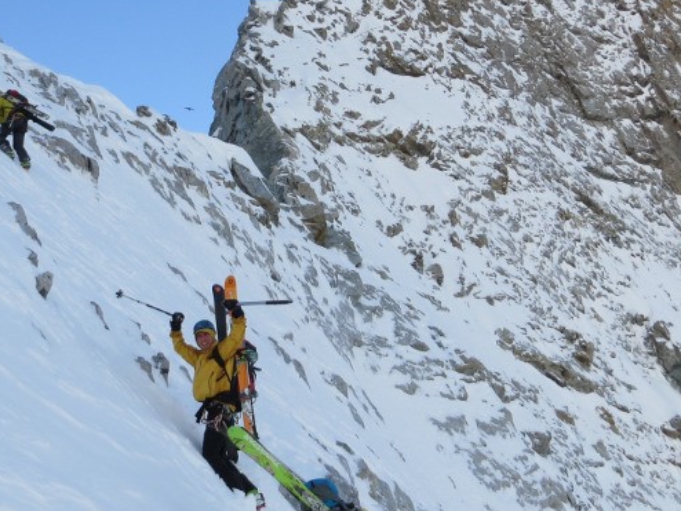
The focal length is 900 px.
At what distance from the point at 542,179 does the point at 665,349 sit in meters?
6.59

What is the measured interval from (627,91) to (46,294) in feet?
95.1

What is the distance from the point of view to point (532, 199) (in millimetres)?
28355

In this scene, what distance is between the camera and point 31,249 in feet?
35.5

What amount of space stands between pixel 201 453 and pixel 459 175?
19.5m

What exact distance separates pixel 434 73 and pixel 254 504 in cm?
2338

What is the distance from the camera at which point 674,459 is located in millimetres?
23142

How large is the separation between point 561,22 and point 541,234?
1147 cm

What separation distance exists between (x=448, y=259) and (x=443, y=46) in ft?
32.0

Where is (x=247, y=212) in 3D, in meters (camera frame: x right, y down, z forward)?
(-2.17, -1.00, 20.95)

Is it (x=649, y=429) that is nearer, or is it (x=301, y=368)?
(x=301, y=368)

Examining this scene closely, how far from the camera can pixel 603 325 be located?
2613cm

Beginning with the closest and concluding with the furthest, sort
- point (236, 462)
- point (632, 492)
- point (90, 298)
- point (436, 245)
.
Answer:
point (236, 462), point (90, 298), point (632, 492), point (436, 245)

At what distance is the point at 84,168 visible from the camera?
1624 centimetres

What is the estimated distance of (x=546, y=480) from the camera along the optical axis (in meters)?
19.4

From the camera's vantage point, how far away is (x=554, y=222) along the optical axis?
28.1 m

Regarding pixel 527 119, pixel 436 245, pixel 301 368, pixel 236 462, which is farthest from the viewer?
pixel 527 119

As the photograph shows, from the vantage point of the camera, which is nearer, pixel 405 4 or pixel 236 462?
pixel 236 462

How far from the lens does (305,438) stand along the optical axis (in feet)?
41.5

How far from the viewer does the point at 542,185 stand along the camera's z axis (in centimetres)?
2910

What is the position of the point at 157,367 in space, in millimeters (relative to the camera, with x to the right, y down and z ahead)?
(-2154, 1312, 10682)

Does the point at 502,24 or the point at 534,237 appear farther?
the point at 502,24

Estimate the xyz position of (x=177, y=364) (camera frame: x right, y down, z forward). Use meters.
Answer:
(-2.04, 1.36, 11.33)
